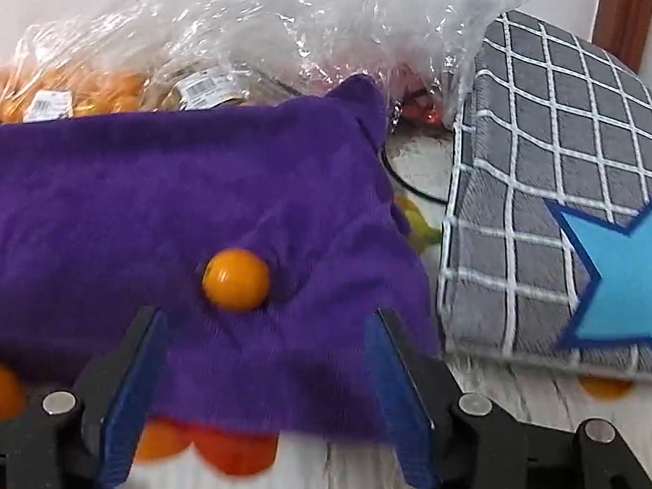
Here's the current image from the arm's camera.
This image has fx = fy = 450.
Operator: With left and right reversed by mistake, which of the orange @ (235, 281) or the blue star @ (629, 262) would be picked as 'the one on the left'?
Options: the blue star | the orange
Robot: the blue star
Operator: If you nudge a selection box from the blue star @ (629, 262) to the orange @ (235, 281) on this image using arrow keys, do you press right or left?
Options: right | left
Robot: left
